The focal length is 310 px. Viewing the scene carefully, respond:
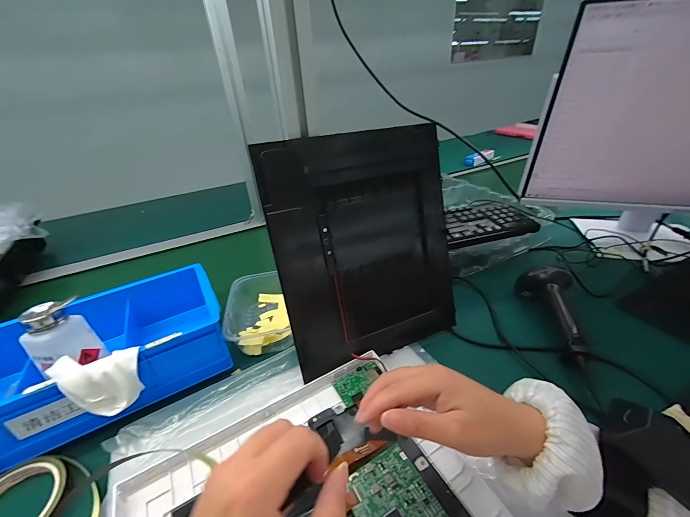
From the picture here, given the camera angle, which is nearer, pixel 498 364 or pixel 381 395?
pixel 381 395

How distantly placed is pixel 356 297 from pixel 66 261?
0.899 m

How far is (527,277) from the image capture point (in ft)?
1.666

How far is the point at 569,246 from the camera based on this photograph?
67.0 centimetres

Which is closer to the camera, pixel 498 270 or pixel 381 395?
pixel 381 395

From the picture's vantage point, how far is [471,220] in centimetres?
61.3

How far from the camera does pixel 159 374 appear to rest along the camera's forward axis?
385 mm

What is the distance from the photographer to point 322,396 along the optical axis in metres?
0.385

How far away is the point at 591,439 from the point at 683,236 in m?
0.741

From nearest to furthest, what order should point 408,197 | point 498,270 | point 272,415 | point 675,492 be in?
point 675,492 < point 272,415 < point 408,197 < point 498,270

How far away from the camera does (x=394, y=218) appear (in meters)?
0.408

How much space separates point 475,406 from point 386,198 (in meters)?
0.256

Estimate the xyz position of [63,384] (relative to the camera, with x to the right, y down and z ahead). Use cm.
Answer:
(-29.4, 13.2, 32.3)

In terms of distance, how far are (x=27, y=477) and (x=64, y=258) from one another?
69.3 cm

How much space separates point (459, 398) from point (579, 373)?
0.886 feet

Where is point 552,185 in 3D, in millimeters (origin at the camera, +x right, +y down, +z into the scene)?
(404, -141, 602)

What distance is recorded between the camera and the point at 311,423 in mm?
352

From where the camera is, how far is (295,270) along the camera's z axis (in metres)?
0.366

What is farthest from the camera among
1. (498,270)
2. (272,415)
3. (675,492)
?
(498,270)

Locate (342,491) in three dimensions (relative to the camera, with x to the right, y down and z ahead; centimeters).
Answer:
(-0.2, 12.4, 16.4)

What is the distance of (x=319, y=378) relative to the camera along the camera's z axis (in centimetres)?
39.0

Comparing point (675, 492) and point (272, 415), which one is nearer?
point (675, 492)

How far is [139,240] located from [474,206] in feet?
3.324
